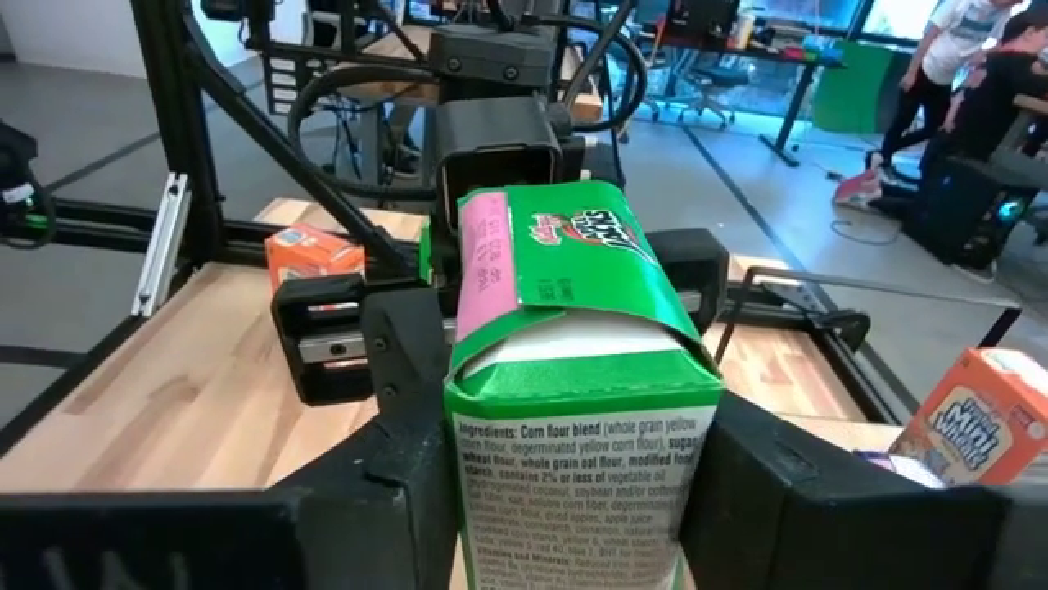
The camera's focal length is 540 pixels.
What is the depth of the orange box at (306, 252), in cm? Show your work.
Physical size: about 7.3 cm
Endpoints: (268, 261), (349, 243)
Size in the image = sqrt((349 - 268)^2 + (261 - 243)^2) = 83 px
Distance from the camera = focal length * physical size / size in the image = 540 * 7.3 / 83 = 47.5 cm
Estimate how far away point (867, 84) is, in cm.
385.4
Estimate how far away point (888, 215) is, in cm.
326.4
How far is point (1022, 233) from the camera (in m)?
3.265
